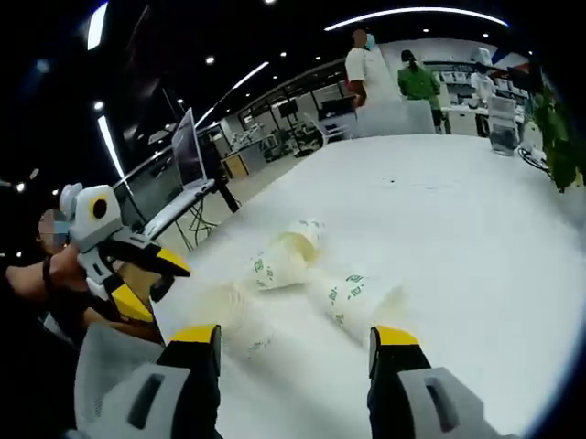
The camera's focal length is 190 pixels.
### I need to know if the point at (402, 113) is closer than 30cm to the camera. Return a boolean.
False

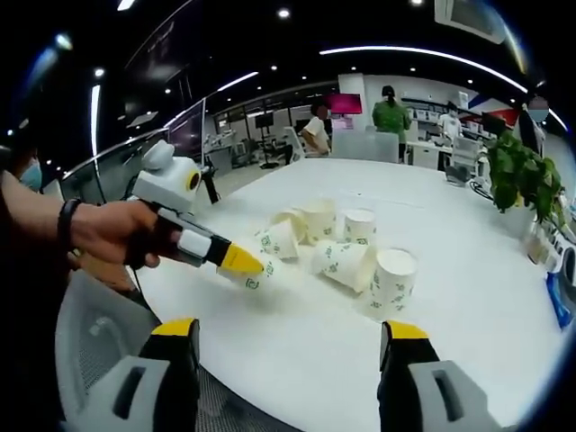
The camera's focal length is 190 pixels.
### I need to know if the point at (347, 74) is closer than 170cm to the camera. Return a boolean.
False

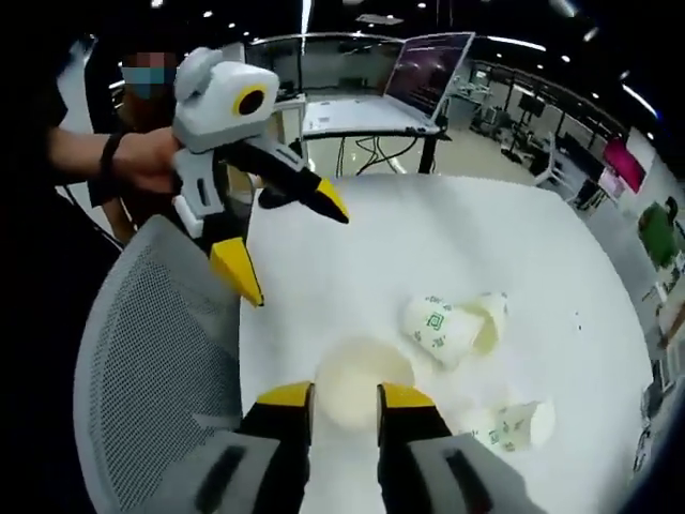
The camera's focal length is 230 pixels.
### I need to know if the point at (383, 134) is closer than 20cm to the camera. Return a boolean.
False

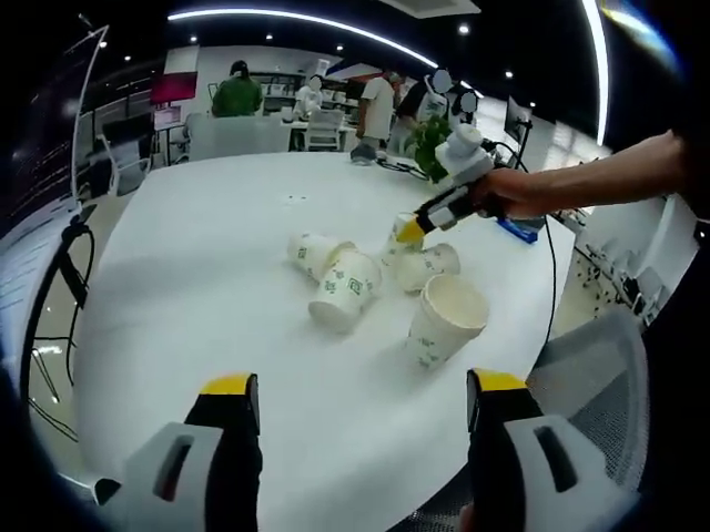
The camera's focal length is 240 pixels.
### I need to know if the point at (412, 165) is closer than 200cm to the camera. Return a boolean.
True

